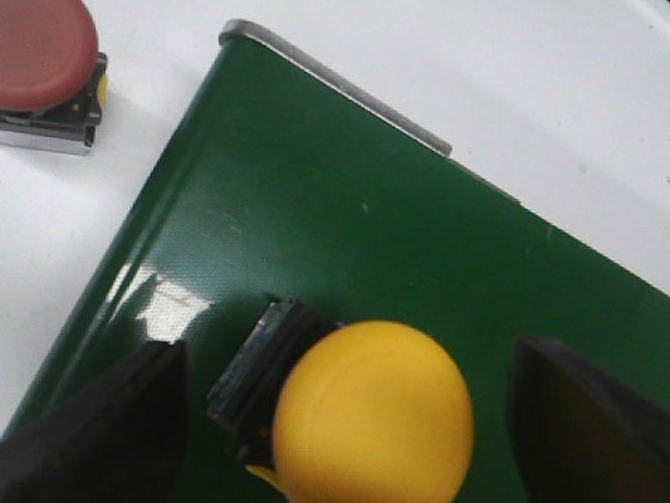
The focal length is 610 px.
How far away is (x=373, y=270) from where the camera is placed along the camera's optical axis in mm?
193

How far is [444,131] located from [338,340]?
0.185 m

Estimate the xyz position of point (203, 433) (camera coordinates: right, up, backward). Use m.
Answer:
(-0.036, -0.050, -0.173)

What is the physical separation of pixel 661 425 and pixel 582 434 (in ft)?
0.046

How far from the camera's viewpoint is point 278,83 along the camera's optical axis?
0.612ft

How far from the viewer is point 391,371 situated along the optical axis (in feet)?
0.392

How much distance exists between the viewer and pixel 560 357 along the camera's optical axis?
105mm

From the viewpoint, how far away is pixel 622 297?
224 millimetres

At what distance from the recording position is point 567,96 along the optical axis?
30.9 cm

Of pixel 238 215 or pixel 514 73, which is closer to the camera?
pixel 238 215

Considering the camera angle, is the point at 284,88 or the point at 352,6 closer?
the point at 284,88

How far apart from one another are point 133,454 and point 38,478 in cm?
2.5

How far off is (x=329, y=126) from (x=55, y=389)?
10.7 cm

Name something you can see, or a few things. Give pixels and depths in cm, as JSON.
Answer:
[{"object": "green conveyor belt", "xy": [361, 228], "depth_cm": 19.3}, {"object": "white tabletop", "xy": [449, 27], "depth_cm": 29.0}, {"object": "yellow button", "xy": [373, 431], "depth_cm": 11.6}, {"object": "red button", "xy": [19, 37], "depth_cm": 16.1}]

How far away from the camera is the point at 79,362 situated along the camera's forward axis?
16.5 centimetres

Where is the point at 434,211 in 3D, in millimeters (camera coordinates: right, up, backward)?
(33, 13, -201)

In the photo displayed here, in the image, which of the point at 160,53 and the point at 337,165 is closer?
the point at 337,165

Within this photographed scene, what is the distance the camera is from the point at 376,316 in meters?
0.193
